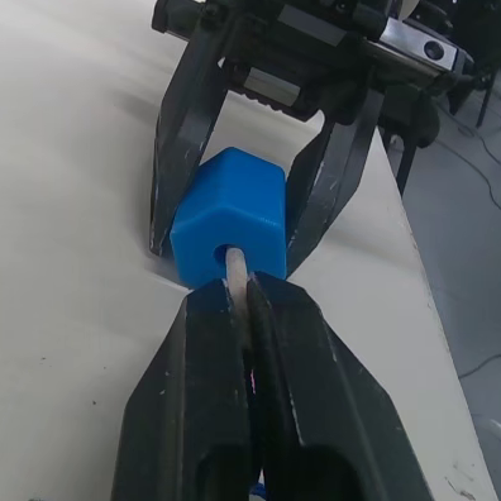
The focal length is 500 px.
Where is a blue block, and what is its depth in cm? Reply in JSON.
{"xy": [233, 206], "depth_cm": 12.3}
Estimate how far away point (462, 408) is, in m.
0.15
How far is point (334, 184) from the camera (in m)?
0.14
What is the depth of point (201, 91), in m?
0.14
